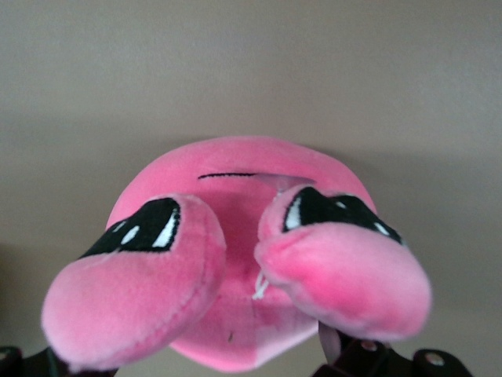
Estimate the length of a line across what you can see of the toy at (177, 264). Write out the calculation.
Physical span ≈ 13.7 cm
Opposite edges: (48, 291), (384, 223)
Span in pixels = sqrt((384 - 48)^2 + (291 - 223)^2) = 343 px
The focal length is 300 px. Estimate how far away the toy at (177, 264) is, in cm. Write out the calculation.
Depth = focal length * physical span / span in pixels = 300 * 13.7 / 343 = 12.0 cm
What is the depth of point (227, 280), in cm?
19.2
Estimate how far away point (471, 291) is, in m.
0.288
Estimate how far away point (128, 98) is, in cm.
25.8
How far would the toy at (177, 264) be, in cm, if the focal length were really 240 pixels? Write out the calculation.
Depth = focal length * physical span / span in pixels = 240 * 13.7 / 343 = 9.6 cm
